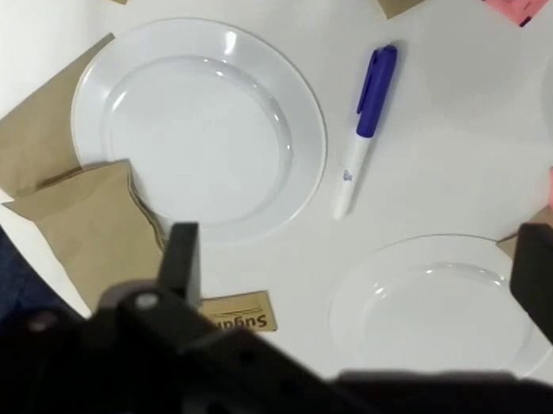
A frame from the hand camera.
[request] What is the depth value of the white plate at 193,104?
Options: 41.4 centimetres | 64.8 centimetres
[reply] 41.4 centimetres
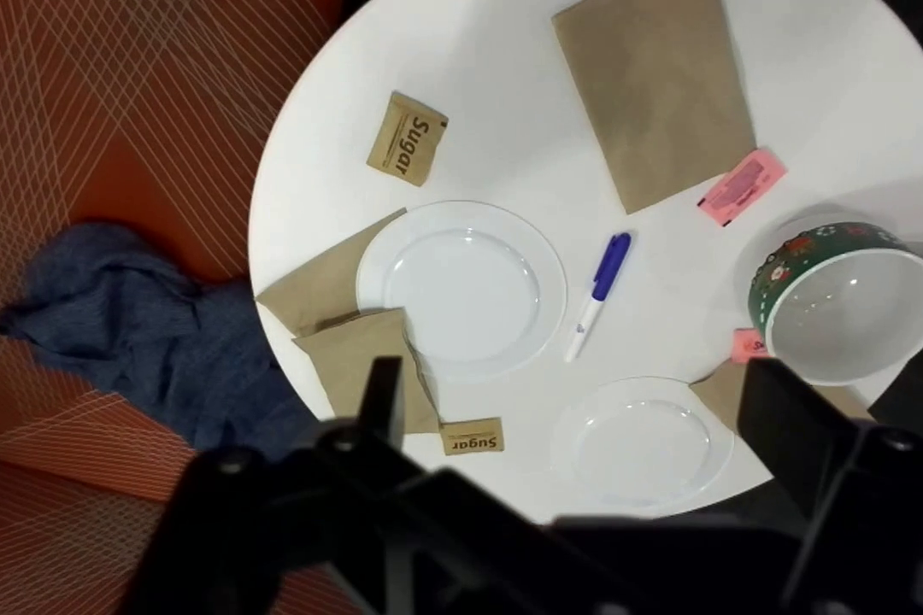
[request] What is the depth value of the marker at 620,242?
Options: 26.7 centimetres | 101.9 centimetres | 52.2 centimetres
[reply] 52.2 centimetres
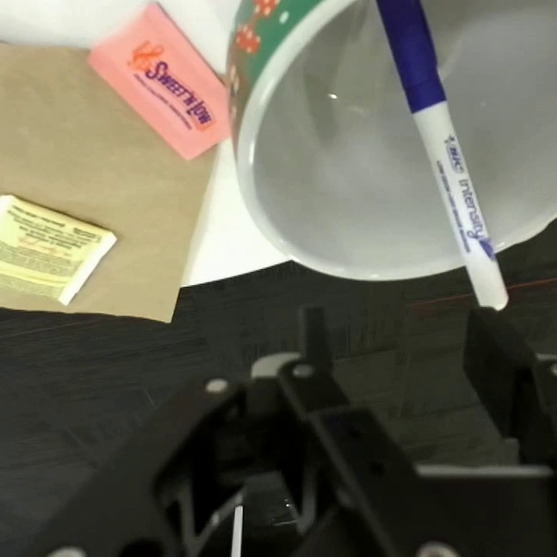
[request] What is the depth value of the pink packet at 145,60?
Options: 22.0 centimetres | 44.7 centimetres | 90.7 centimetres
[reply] 22.0 centimetres
